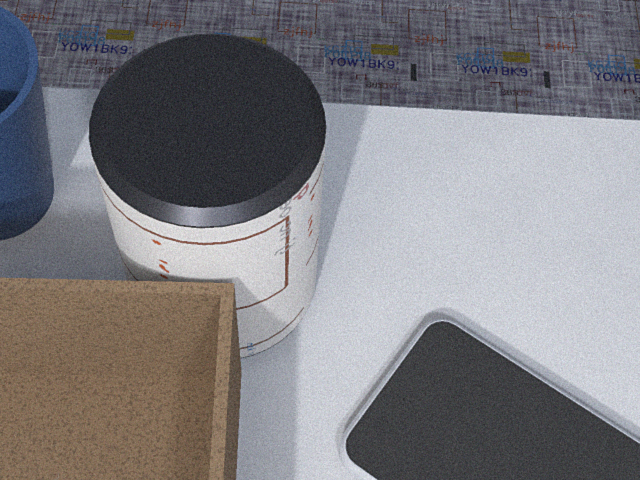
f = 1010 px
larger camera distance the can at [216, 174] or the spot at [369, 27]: The spot at [369, 27]
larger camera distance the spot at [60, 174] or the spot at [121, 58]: The spot at [121, 58]
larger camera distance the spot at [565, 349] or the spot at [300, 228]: The spot at [565, 349]
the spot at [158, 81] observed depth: 318 millimetres
